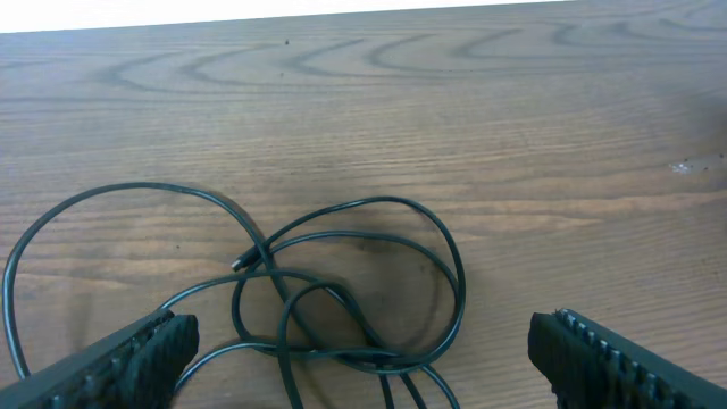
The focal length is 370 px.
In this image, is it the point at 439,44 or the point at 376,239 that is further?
the point at 439,44

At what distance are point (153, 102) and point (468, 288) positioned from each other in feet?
1.15

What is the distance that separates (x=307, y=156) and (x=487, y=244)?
0.17 meters

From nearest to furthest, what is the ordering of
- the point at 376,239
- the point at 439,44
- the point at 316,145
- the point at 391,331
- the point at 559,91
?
the point at 391,331, the point at 376,239, the point at 316,145, the point at 559,91, the point at 439,44

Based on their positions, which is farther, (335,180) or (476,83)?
(476,83)

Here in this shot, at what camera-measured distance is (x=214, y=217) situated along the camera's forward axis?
0.30m

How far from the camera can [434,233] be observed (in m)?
0.30

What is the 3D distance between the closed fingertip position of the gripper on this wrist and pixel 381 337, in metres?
0.16

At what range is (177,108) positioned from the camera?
369 mm

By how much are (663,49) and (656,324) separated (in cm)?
38.2

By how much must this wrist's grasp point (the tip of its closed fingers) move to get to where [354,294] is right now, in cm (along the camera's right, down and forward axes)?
(-0.8, 3.1, 17.0)

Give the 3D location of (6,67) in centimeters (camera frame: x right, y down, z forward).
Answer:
(-39.1, -14.9, 39.7)

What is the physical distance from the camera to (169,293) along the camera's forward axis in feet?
0.86

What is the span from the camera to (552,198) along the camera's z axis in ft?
1.05

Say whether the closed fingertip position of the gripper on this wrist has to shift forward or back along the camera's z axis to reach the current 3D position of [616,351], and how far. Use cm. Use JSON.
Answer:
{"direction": "back", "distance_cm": 2.4}

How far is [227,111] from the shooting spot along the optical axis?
368 mm

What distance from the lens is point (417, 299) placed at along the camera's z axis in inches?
10.44

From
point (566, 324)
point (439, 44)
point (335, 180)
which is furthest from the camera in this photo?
point (439, 44)

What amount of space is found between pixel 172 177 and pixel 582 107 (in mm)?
413

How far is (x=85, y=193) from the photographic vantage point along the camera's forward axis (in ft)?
1.00

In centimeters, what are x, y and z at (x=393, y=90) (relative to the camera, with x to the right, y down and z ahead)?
(2.9, -12.3, 39.5)

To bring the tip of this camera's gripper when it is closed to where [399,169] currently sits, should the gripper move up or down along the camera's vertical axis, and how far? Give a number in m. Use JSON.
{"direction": "up", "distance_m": 0.065}

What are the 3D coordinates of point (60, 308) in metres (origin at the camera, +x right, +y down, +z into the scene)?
(-0.212, 0.072, 0.252)

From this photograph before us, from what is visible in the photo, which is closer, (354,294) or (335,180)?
(354,294)

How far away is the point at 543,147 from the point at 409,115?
0.13m

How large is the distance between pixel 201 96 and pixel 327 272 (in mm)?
242

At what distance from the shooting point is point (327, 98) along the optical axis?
0.38 meters
